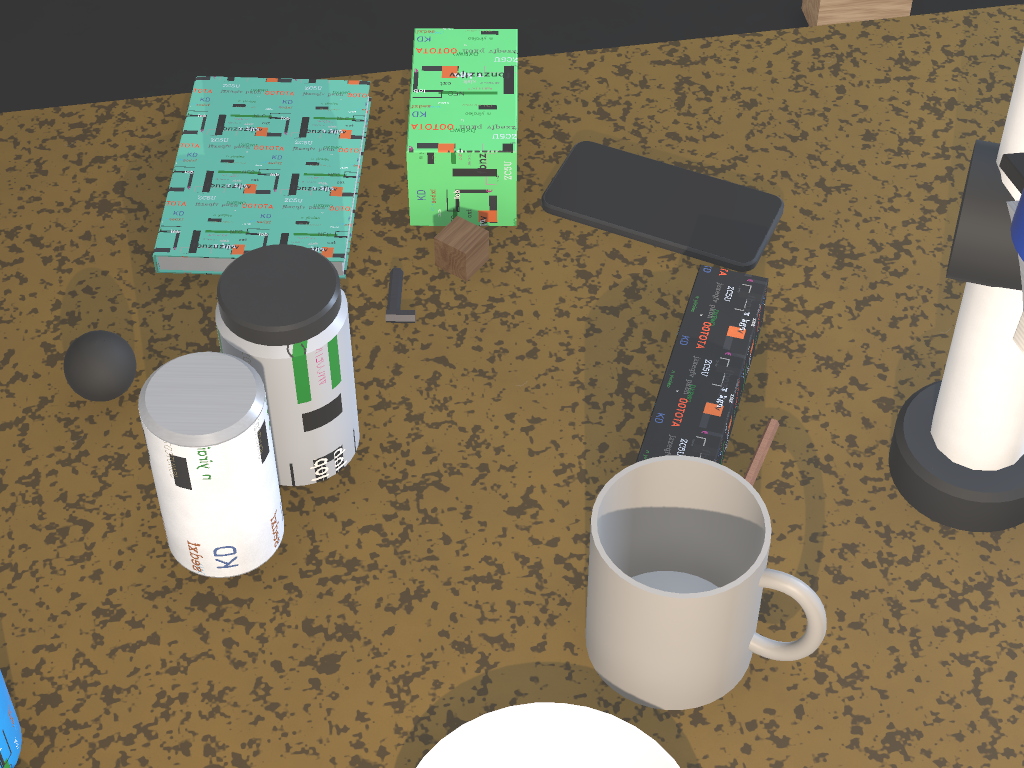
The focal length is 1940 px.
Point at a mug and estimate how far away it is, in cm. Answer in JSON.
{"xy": [684, 551], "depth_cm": 106.5}
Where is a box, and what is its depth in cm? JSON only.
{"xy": [707, 367], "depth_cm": 113.3}
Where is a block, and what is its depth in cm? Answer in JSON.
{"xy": [461, 248], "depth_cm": 122.2}
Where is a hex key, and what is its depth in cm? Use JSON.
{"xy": [396, 300], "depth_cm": 121.6}
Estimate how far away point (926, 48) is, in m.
1.39
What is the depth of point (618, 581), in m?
0.96
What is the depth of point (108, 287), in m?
1.23
